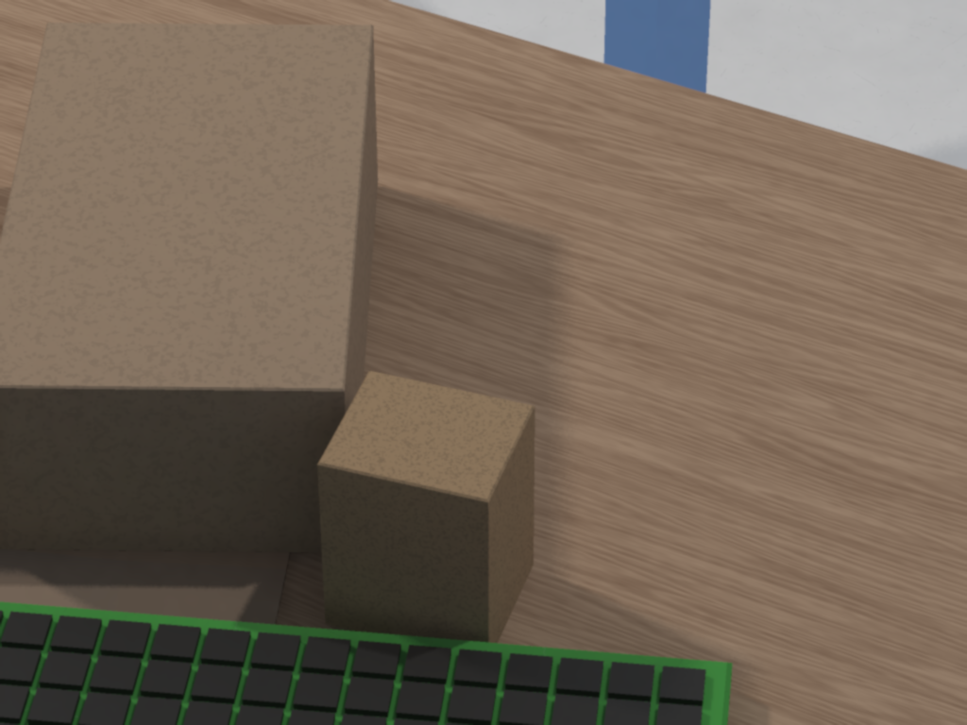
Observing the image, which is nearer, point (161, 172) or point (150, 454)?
point (150, 454)

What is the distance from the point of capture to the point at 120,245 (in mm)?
1269

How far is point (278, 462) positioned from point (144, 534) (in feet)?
0.219

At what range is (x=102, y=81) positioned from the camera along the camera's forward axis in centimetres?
135.5

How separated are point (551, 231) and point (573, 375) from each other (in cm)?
9.8

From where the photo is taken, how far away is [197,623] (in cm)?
120.8

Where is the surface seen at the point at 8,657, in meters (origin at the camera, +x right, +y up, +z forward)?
(-0.177, -0.110, 1.191)

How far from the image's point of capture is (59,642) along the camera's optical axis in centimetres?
119.7

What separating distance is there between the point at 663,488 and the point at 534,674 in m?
0.135

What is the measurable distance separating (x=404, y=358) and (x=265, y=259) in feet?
0.362

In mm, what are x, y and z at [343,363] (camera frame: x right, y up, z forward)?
(-53, -1, 1213)

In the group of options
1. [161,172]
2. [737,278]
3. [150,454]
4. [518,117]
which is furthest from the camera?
[518,117]

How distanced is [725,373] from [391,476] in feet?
0.731

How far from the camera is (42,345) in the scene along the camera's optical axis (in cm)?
122.2

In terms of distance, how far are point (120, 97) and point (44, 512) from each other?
0.650ft

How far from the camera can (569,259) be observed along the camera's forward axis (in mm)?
1403

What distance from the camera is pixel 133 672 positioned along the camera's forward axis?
1185mm

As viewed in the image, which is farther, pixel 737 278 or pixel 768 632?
pixel 737 278

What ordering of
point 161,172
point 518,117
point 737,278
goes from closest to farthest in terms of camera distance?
point 161,172 → point 737,278 → point 518,117

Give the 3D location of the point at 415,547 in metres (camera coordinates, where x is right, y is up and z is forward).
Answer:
(-0.025, -0.069, 1.187)

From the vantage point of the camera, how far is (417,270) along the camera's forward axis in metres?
1.397

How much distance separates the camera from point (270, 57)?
1.369 meters
